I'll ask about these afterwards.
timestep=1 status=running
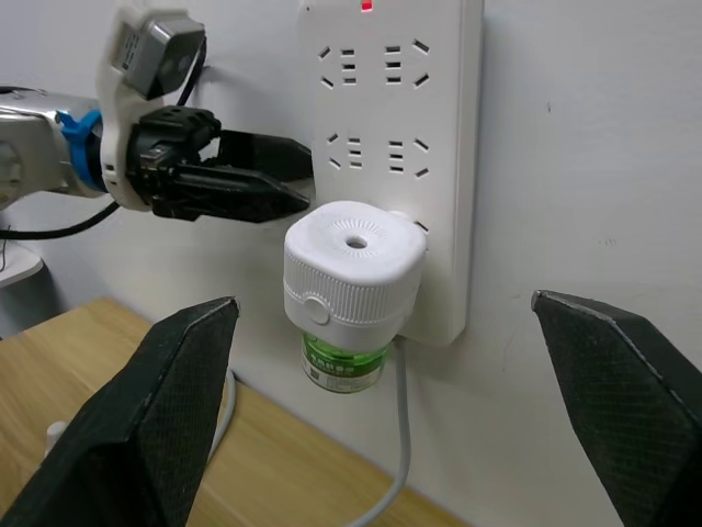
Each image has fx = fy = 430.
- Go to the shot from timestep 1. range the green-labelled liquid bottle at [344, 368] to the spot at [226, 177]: 0.12 metres
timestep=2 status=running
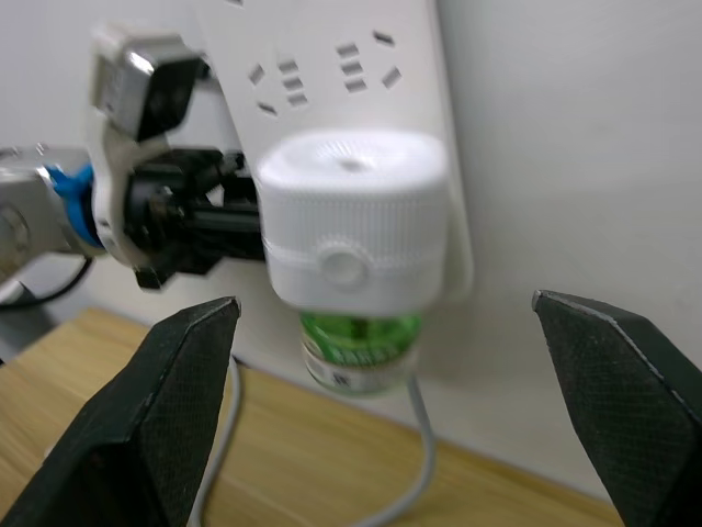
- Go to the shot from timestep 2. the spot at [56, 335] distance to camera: 0.60 metres
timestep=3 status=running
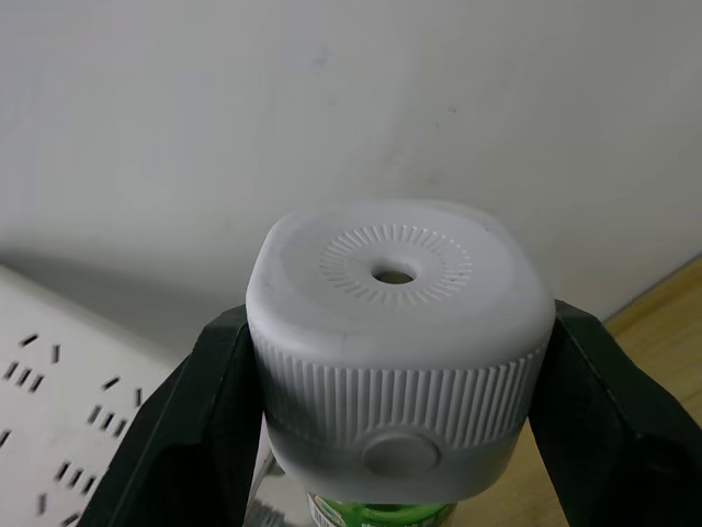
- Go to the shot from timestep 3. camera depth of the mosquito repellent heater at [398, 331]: 0.07 metres
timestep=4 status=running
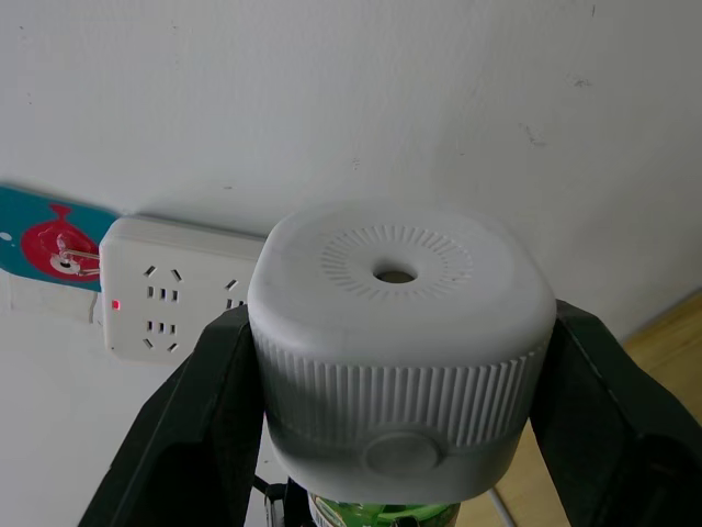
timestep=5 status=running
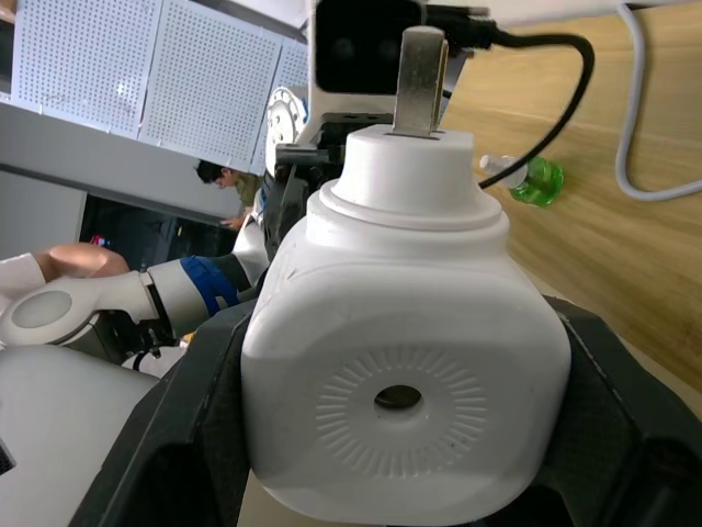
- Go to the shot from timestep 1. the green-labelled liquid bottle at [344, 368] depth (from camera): 0.21 metres
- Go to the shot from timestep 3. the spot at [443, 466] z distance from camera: 0.08 metres
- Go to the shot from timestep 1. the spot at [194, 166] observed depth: 0.24 metres
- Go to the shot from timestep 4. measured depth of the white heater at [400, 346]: 0.07 metres
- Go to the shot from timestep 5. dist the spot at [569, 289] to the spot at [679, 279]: 0.09 metres
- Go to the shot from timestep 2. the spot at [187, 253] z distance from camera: 0.21 metres
